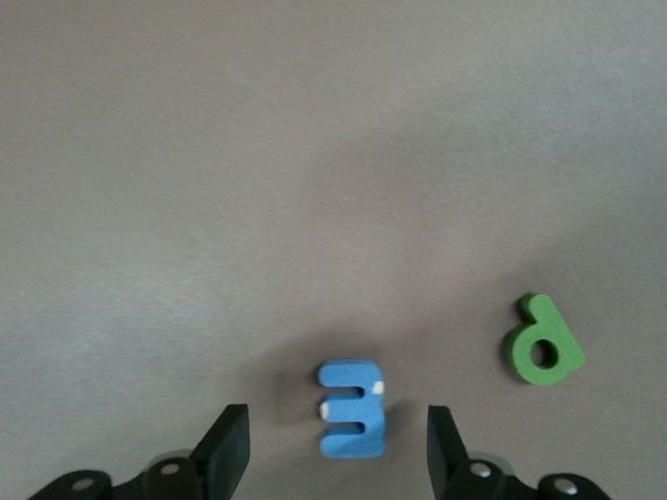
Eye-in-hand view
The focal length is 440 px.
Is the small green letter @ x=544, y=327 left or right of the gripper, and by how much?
right by 77mm

